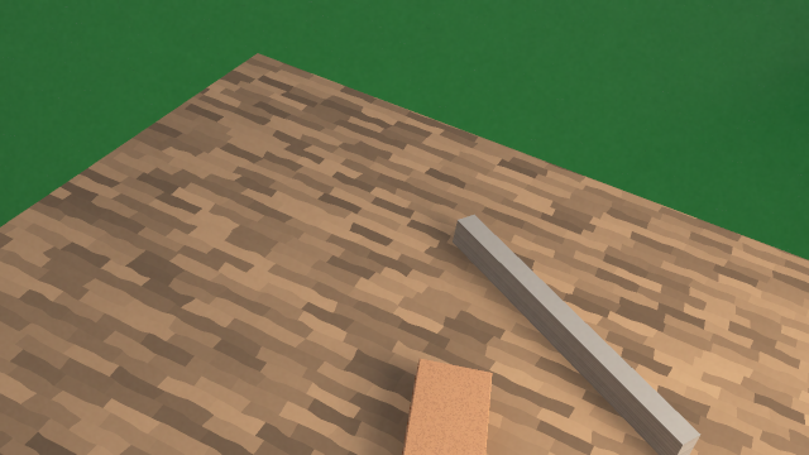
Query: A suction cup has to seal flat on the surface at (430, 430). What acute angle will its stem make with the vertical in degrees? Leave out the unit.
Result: 0
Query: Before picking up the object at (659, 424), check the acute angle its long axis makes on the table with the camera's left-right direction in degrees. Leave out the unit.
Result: 57
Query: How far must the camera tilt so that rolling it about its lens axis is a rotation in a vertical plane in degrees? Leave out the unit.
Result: 39
